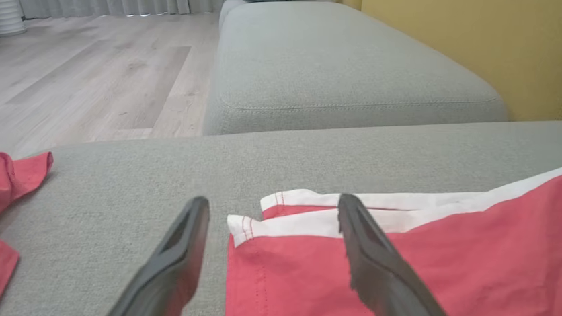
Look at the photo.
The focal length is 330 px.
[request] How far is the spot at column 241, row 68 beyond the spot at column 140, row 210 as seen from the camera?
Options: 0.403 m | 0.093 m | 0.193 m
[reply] 0.403 m
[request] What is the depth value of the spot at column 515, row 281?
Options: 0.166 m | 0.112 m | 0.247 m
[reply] 0.166 m
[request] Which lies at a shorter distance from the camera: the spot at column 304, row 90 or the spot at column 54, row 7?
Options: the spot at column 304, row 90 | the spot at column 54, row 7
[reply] the spot at column 304, row 90
